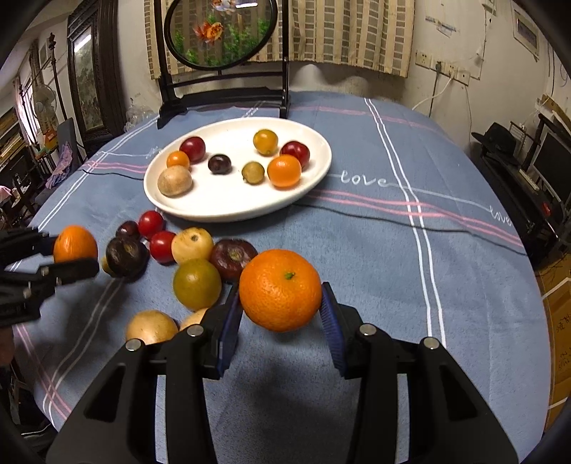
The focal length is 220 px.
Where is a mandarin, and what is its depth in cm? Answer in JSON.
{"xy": [280, 286], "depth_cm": 10.0}
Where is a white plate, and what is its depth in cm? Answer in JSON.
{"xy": [215, 198], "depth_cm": 25.2}
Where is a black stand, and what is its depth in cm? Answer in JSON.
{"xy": [173, 105], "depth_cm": 50.0}
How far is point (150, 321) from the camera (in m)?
0.127
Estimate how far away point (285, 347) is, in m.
0.144
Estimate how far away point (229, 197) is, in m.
0.253
